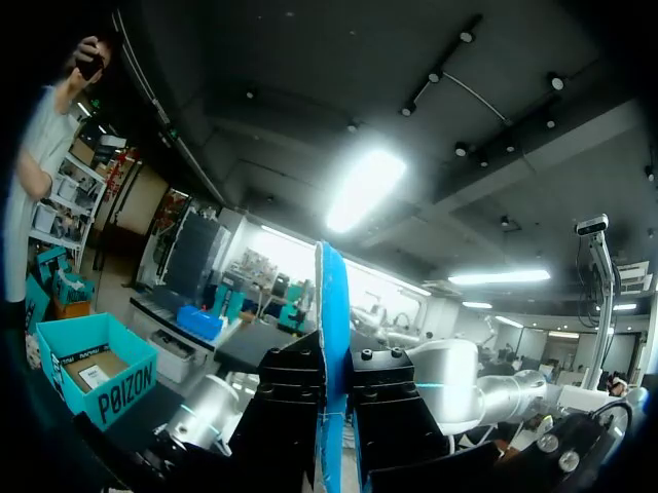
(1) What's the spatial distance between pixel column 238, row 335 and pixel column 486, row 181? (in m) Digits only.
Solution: 2.86
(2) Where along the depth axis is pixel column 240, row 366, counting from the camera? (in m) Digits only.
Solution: 1.07
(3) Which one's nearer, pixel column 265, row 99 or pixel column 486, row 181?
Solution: pixel column 486, row 181
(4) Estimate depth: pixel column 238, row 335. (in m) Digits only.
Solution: 1.51
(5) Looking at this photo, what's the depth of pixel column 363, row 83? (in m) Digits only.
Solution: 1.70
